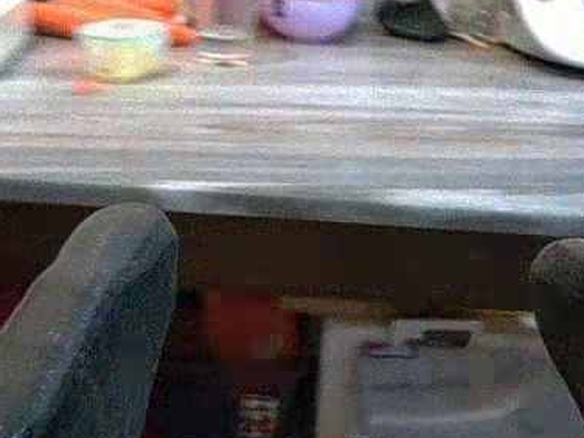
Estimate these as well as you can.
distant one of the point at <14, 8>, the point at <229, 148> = The point at <14, 8>
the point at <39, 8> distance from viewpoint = 30 inches
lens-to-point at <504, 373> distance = 36 inches
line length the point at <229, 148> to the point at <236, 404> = 29 inches
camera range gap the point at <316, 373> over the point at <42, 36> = 10 inches
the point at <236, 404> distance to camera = 42 inches
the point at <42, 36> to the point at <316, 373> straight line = 25 inches
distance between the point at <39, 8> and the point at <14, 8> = 5 inches
